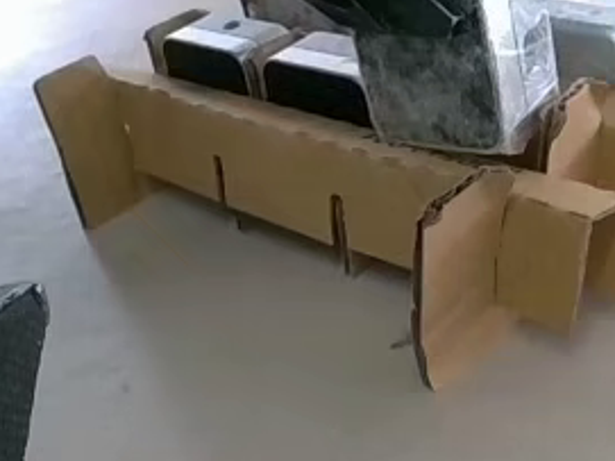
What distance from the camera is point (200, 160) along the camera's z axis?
0.887ft

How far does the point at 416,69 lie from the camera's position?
0.208 m

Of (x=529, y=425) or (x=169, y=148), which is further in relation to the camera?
(x=169, y=148)

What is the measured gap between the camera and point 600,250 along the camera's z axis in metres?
0.204

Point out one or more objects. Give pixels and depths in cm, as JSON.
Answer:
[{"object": "cardboard divider tray", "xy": [302, 169], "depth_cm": 24.3}]

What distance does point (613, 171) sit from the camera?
0.747 feet

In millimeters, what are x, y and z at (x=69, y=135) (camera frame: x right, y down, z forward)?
(-72, -29, 268)

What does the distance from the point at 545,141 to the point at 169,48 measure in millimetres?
128

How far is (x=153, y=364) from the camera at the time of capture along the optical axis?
0.221 m

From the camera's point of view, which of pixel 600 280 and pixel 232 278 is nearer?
pixel 600 280

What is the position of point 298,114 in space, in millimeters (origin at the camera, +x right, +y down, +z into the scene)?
(-3, -33, 253)

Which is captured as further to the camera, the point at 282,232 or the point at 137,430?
the point at 282,232

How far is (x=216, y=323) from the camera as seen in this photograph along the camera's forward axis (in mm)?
233

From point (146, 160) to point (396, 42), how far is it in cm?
10.9

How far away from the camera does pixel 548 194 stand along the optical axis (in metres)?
0.196

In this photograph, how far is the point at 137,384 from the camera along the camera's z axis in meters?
0.216

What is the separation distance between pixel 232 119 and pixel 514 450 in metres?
0.121

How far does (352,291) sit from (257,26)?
0.092m
